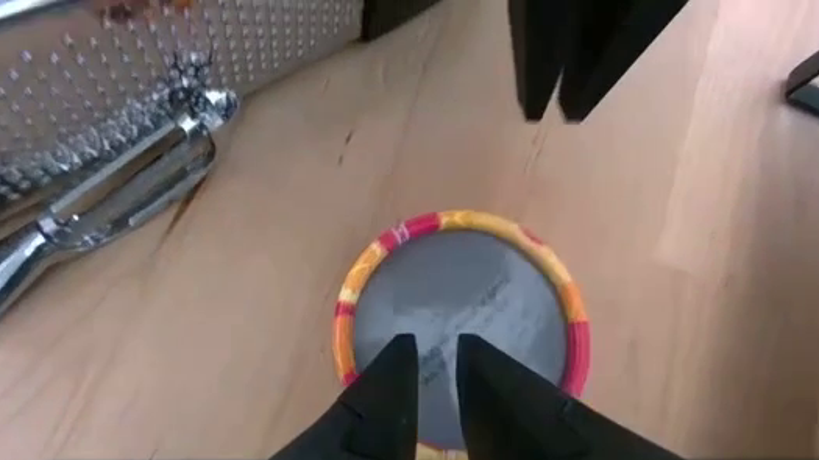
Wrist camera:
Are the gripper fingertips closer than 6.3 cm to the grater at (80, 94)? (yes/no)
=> No.
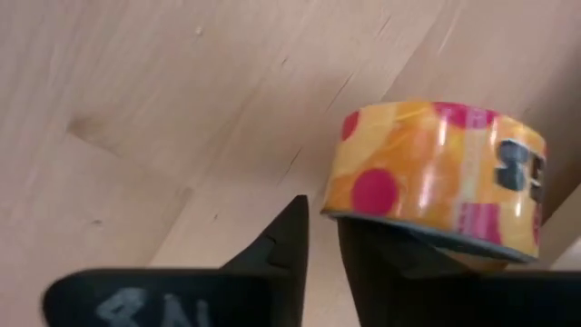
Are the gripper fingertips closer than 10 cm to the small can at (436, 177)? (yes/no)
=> Yes.
